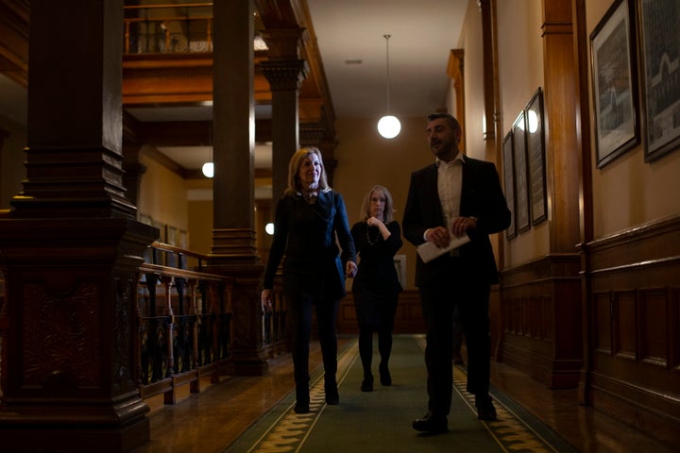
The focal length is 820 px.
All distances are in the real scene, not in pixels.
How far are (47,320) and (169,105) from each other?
11.6m

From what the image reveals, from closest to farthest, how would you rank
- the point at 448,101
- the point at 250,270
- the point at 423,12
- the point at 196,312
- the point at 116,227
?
the point at 116,227 < the point at 196,312 < the point at 250,270 < the point at 423,12 < the point at 448,101

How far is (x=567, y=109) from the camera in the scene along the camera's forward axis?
6.03 m

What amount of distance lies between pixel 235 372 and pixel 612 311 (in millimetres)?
3766

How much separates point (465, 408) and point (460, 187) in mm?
1420

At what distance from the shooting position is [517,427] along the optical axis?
12.7ft

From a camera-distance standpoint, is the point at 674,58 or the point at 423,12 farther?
the point at 423,12

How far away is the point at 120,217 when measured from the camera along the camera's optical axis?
134 inches

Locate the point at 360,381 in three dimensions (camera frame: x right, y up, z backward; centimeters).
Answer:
(16, -120, -631)

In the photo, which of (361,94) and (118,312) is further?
(361,94)

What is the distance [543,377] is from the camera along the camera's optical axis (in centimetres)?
610

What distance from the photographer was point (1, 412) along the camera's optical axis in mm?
3316

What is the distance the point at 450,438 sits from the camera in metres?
3.57

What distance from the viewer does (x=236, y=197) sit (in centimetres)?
732

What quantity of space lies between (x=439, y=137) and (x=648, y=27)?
1.09 metres

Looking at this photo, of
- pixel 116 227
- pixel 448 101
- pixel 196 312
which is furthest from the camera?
pixel 448 101

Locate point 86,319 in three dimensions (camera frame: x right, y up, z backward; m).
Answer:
(-1.04, -0.38, -3.35)

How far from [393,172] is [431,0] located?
7100mm

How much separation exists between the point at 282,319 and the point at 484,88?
12.5 ft

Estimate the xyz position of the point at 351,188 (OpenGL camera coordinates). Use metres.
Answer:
(0.26, 0.86, -18.27)

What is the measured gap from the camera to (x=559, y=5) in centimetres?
612

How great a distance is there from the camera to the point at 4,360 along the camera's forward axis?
10.9 ft
